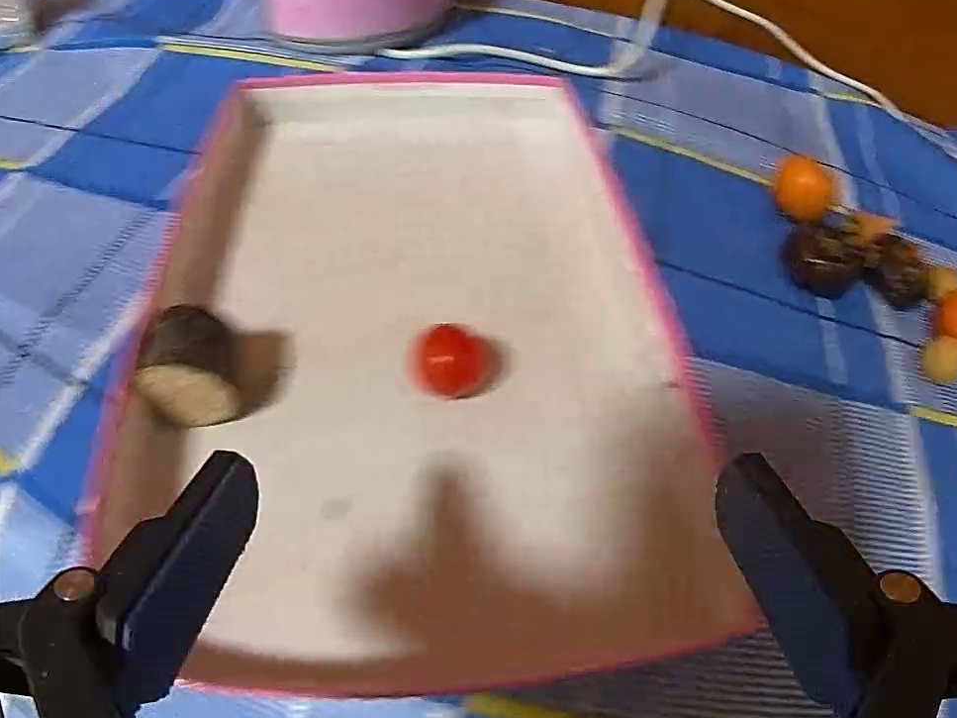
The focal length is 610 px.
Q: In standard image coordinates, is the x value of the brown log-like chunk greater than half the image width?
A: no
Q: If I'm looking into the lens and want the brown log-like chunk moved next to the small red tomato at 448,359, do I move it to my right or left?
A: left
